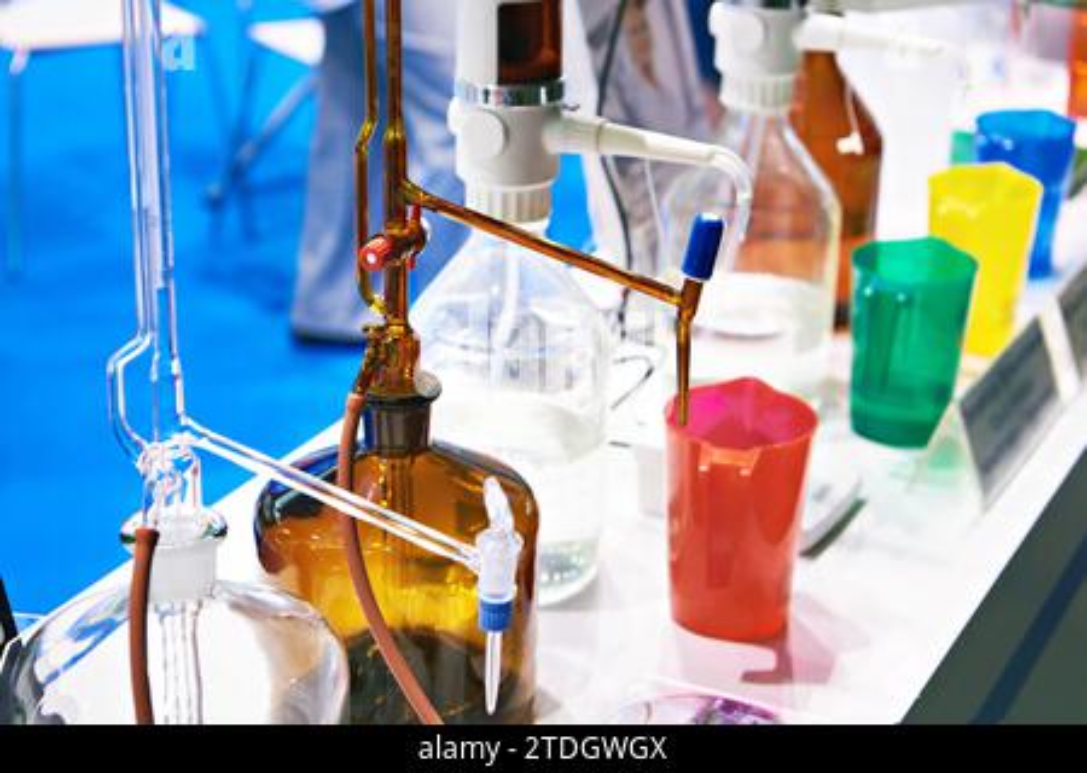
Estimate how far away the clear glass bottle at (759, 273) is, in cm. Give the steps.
Opposite edges: (754, 112), (735, 378)
Actual size ≈ 16.8 cm
Apparent size = √((754 - 735)² + (378 - 112)²) = 267 px
Focal length ≈ 1710 px
Depth = focal length · actual size / apparent size = 1710 · 16.8 / 267 = 107.6 cm
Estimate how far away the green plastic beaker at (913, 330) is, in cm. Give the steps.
Opposite edges: (914, 237), (910, 449)
Actual size ≈ 12.8 cm
Apparent size = √((914 - 910)² + (449 - 237)²) = 212 px
Depth = focal length · actual size / apparent size = 1710 · 12.8 / 212 = 103.2 cm
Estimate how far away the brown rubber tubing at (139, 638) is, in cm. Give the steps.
Opposite edges: (144, 526), (139, 724)
Actual size ≈ 5.9 cm
Apparent size = √((144 - 139)² + (724 - 526)²) = 198 px
Depth = focal length · actual size / apparent size = 1710 · 5.9 / 198 = 51.0 cm
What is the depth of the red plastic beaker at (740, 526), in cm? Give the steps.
Opposite edges: (742, 377), (742, 643)
Actual size ≈ 12.5 cm
Apparent size = 643 - 377 = 266 px
Depth = focal length · actual size / apparent size = 1710 · 12.5 / 266 = 80.4 cm
